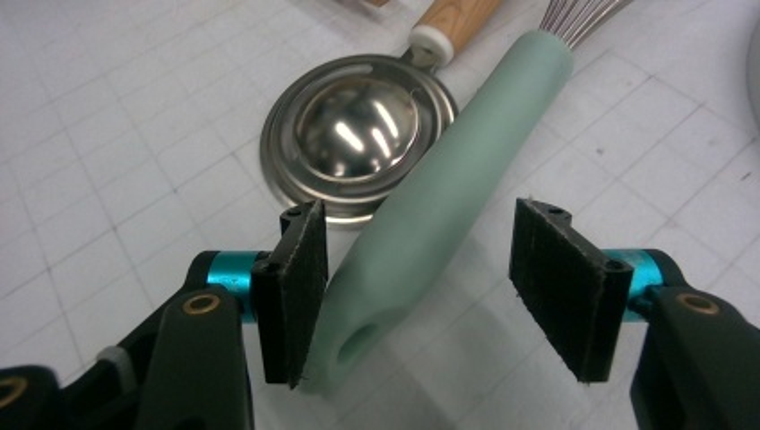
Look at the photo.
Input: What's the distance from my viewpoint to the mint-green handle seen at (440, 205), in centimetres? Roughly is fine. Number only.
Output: 11
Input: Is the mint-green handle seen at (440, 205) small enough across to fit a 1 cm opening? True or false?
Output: false
